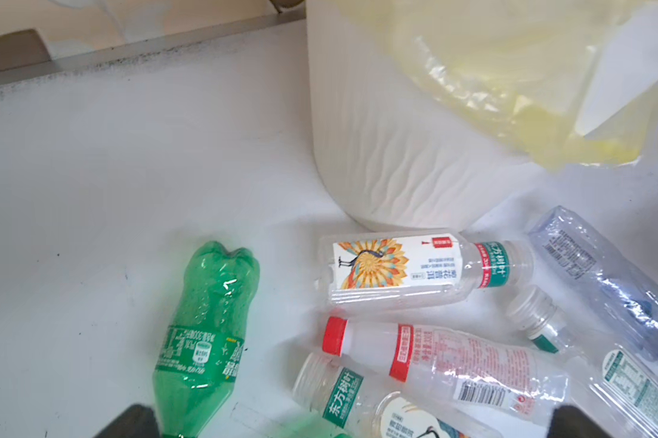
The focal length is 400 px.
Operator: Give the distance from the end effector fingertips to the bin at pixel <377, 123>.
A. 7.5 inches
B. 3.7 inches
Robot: A
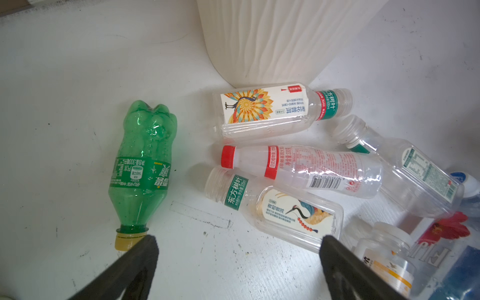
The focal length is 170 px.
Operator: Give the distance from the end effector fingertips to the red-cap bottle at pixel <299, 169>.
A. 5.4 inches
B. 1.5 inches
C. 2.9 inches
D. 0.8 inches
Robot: A
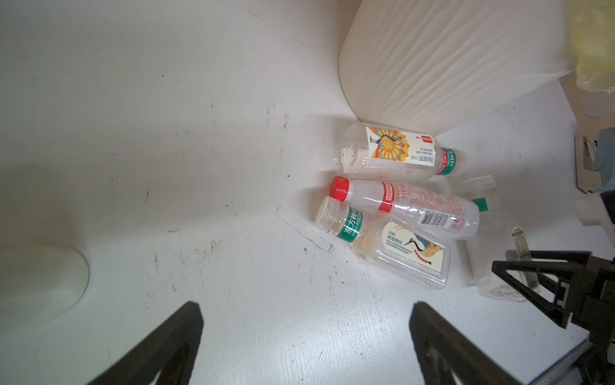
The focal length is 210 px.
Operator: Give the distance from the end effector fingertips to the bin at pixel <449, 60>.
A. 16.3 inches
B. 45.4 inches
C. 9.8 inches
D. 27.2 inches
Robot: C
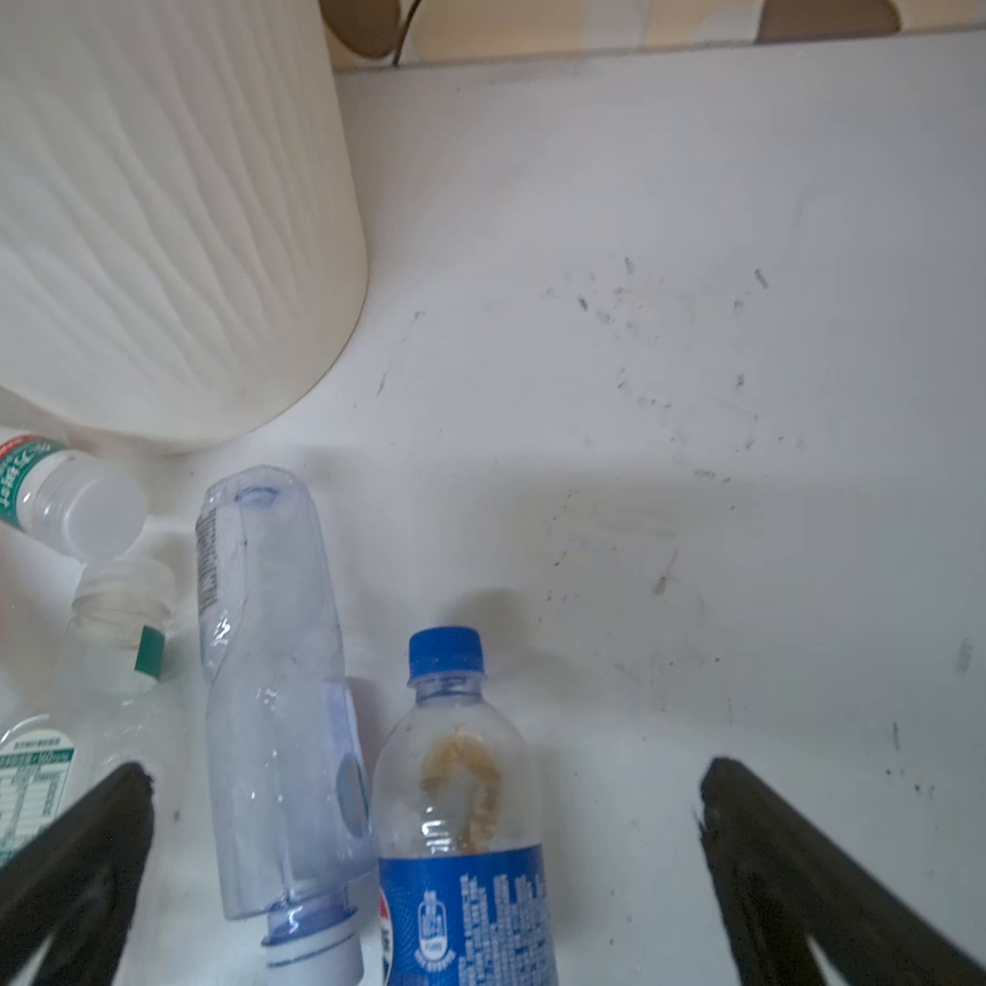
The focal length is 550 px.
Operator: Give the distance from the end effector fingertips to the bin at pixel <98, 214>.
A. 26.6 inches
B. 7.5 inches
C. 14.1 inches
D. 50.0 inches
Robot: B
